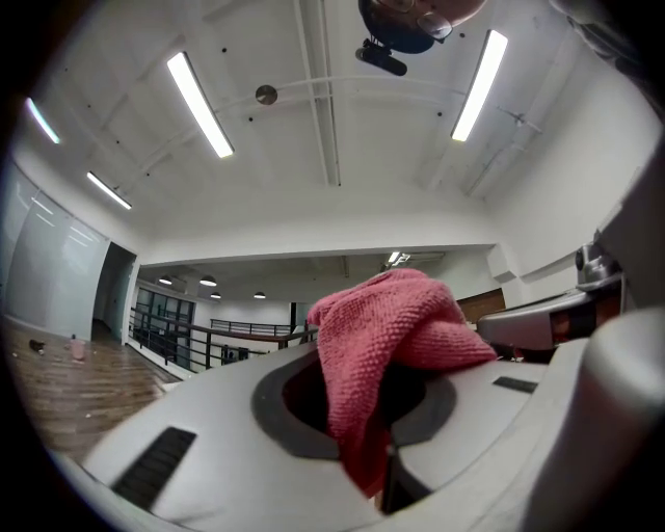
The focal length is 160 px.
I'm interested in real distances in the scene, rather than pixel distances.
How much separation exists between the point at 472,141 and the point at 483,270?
242.3cm

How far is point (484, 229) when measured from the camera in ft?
6.878

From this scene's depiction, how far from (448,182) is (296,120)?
2.596m

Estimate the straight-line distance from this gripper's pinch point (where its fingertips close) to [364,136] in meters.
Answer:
2.429

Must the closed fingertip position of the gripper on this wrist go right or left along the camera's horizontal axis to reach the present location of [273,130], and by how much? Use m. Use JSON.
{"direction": "left", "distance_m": 1.011}

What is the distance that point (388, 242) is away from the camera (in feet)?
6.860

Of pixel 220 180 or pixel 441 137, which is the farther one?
pixel 220 180

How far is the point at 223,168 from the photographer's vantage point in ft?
6.890

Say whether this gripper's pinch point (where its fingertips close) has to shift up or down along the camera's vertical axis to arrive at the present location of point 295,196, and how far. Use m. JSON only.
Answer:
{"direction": "up", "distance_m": 1.109}

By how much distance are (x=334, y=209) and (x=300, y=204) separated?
22.41 inches

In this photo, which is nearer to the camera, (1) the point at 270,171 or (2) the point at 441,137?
(2) the point at 441,137

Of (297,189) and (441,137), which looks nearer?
(441,137)

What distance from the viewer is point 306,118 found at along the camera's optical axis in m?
1.597

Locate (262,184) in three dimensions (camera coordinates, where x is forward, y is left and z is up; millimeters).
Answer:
(2529, 1548, 1394)

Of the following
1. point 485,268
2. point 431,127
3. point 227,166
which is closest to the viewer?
point 431,127

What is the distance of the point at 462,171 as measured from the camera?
2.060m

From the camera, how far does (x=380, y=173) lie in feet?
7.747

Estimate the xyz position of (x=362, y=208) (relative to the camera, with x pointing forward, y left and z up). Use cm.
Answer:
(230.5, -24.7, 78.0)

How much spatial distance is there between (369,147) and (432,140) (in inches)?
37.01

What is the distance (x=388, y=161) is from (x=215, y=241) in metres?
3.177

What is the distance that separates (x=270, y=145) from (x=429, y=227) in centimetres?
268.0

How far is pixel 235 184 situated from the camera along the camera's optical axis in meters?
2.453

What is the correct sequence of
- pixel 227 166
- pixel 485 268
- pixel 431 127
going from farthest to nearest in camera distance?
1. pixel 485 268
2. pixel 227 166
3. pixel 431 127

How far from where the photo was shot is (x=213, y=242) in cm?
225.6

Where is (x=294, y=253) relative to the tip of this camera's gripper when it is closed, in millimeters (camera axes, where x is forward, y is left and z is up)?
(2001, 722, 144)

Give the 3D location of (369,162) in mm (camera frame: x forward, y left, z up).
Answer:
(2188, -363, 1508)

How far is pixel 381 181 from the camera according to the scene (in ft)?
8.167
